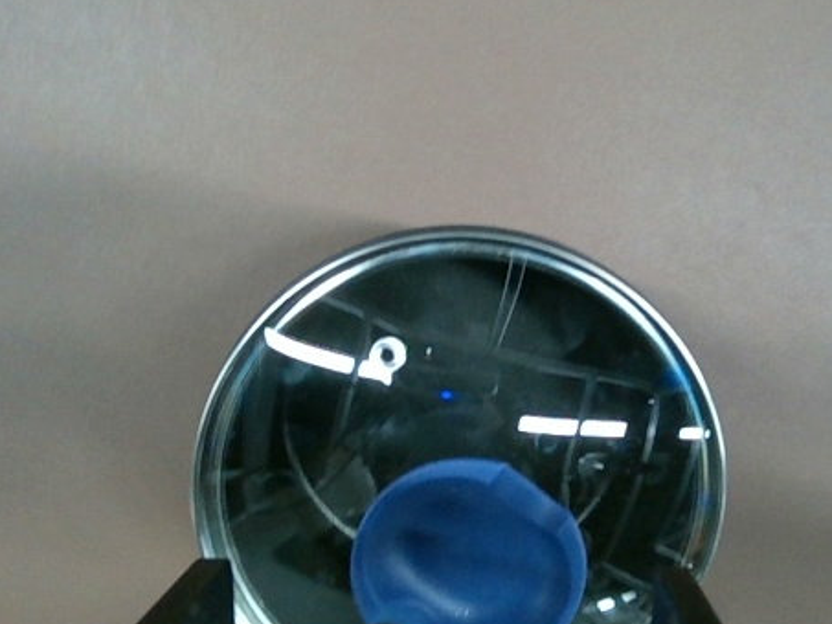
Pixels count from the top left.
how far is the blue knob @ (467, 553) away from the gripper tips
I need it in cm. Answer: 2.3cm
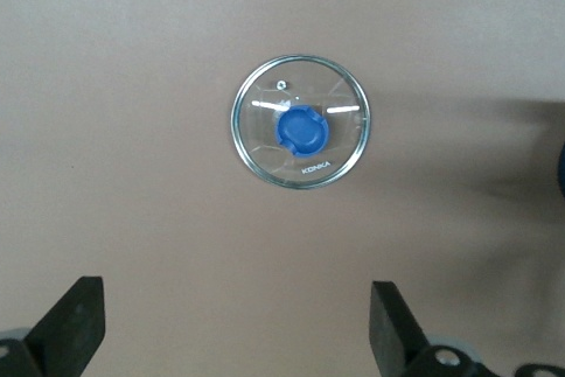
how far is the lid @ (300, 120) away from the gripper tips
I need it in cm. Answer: 37.1cm
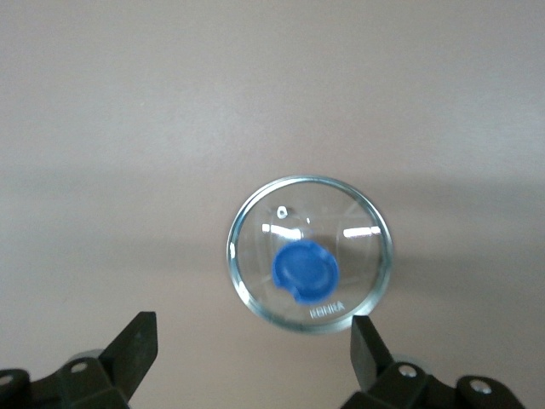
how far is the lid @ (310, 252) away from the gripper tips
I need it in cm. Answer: 14.7cm
